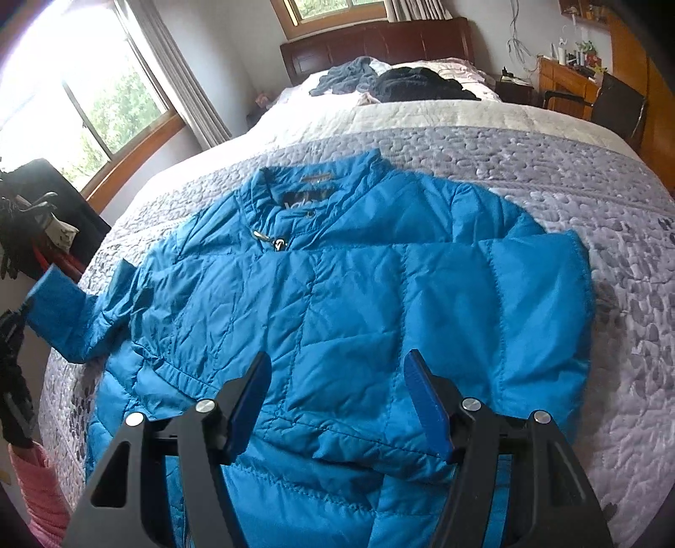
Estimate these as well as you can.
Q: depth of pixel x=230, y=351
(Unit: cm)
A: 18.4
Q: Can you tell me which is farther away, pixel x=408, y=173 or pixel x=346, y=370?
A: pixel x=408, y=173
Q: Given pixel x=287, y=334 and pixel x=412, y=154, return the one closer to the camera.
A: pixel x=287, y=334
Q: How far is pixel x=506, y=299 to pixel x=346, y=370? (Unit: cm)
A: 11.0
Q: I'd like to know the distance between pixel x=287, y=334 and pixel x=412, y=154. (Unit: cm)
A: 26.7
